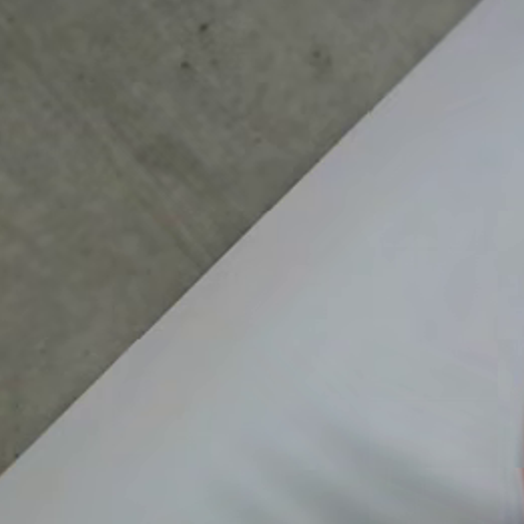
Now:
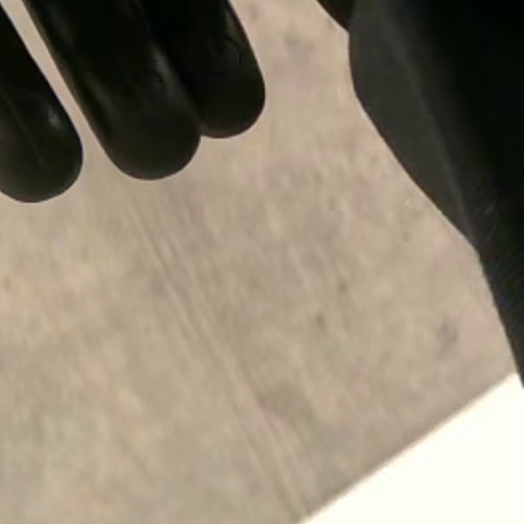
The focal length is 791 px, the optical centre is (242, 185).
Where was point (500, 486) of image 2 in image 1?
[389, 175]
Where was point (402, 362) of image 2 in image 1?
[279, 94]
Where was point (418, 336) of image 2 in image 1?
[291, 65]
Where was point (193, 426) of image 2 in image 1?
[76, 196]
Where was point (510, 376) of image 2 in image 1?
[390, 90]
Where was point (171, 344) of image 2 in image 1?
[32, 117]
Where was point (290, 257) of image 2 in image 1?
[140, 5]
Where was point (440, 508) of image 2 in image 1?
[335, 211]
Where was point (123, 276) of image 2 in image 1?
out of view
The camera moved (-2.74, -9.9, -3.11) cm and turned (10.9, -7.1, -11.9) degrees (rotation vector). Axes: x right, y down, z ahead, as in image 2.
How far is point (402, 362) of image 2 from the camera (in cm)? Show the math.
Same point in image 1: (279, 94)
Lens distortion: small
Without the rotation = (279, 94) rotated by (-10.9, 7.1, 11.9) degrees = (380, 264)
Shift in y = 264 − 362 = -98 px
Pixels from centre = 264 − 185 = 79 px
Depth = (focal length × move down − pixels from centre × move ahead) / shift = (791 × (-9.9) − 79 × (-3.11)) / (-98) = (-7830.9 − (-245.69)) / (-98) = -7585.21 / (-98) = 77.4 cm
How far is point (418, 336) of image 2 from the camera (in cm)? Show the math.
Same point in image 1: (291, 65)
Lens distortion: small
Without the rotation = (291, 65) rotated by (-10.9, 7.1, 11.9) degrees = (398, 238)
Shift in y = 238 − 336 = -98 px
Pixels from centre = 238 − 185 = 53 px
Depth = (focal length × move down − pixels from centre × move ahead) / shift = (791 × (-9.9) − 53 × (-3.11)) / (-98) = (-7830.9 − (-164.83)) / (-98) = -7666.07 / (-98) = 78.2 cm
